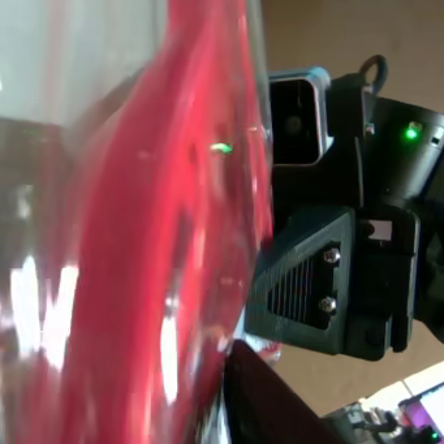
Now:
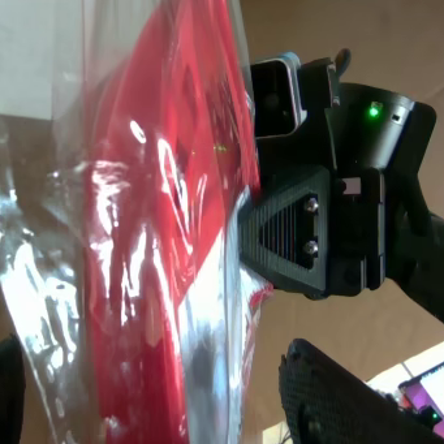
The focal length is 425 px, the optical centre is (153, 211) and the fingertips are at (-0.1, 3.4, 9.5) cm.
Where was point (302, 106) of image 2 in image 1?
[329, 131]
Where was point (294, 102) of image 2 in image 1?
[320, 127]
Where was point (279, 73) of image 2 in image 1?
[304, 93]
